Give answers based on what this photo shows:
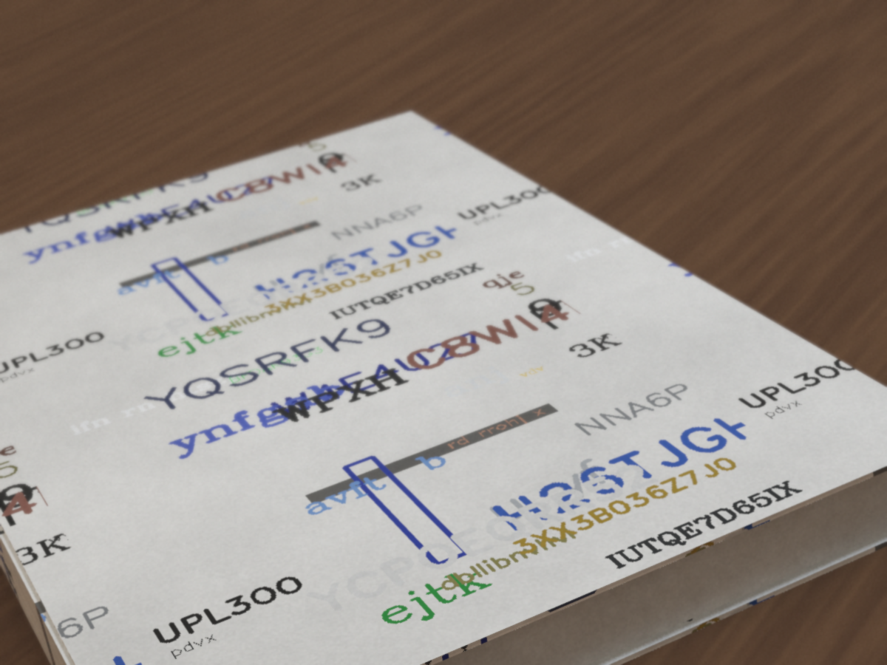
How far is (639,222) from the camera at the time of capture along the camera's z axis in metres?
0.423

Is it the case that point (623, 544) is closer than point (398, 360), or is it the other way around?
point (623, 544)

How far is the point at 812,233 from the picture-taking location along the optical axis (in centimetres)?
40.5

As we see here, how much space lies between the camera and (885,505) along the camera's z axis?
0.957 ft

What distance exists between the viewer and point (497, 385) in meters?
0.327

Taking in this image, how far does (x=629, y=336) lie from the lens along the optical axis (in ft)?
1.108

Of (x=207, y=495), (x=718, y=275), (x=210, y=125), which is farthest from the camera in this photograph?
(x=210, y=125)

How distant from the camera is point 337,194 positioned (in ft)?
1.388

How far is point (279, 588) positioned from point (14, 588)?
6.2 cm

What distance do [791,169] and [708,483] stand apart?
0.171 m

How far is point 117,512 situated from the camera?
30.5 cm

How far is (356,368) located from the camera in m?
0.341

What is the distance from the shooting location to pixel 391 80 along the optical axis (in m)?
0.544

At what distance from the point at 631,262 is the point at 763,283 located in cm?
3.7

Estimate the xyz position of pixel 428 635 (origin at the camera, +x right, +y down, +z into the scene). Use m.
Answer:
(-0.002, 0.046, 0.261)

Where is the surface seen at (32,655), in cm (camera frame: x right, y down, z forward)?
(-7.1, 5.6, 29.8)

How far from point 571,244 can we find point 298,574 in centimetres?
12.5

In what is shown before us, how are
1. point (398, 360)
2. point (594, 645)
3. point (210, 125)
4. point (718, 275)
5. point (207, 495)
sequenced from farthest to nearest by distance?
point (210, 125), point (718, 275), point (398, 360), point (207, 495), point (594, 645)

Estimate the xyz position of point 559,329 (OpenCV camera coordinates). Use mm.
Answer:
(23, -1, 344)

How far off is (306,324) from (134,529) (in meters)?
0.076

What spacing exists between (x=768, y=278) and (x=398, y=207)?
89 mm
